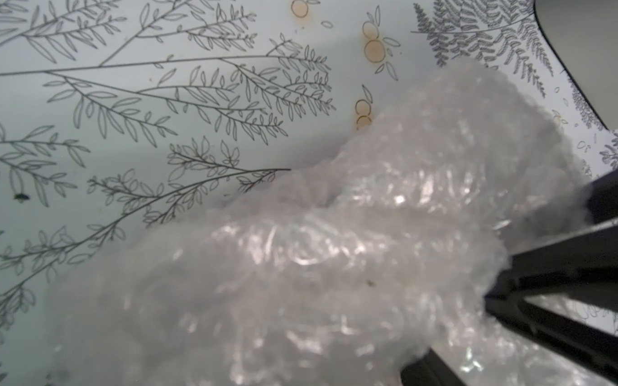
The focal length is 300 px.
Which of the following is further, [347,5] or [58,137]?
[347,5]

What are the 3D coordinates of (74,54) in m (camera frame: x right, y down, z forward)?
(-0.078, -0.043, 0.094)

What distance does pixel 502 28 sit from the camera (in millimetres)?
199

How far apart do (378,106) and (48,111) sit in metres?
0.133

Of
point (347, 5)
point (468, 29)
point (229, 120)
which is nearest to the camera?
point (229, 120)

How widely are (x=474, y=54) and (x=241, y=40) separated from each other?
5.61 inches

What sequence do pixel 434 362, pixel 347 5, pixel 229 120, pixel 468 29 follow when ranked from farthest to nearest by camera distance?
1. pixel 468 29
2. pixel 347 5
3. pixel 229 120
4. pixel 434 362

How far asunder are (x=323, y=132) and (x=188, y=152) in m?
0.059

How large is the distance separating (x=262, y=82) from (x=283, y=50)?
1.7cm

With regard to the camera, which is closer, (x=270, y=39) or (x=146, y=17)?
(x=146, y=17)

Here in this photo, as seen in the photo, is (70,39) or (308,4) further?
(308,4)

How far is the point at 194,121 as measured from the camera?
0.111 meters

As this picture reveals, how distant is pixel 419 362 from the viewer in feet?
0.287

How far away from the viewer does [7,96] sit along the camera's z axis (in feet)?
0.284

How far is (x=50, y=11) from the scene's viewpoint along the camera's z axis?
0.091 metres

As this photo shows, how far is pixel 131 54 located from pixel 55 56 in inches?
0.88

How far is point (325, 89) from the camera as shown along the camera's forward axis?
5.41 inches

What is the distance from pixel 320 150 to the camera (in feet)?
0.445

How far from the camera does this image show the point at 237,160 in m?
0.119

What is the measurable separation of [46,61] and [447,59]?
185mm

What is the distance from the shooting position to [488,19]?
192 mm

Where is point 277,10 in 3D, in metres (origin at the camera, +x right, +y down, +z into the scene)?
(-0.014, -0.075, 0.128)

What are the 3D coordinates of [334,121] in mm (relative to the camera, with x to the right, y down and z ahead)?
(11, -31, 139)
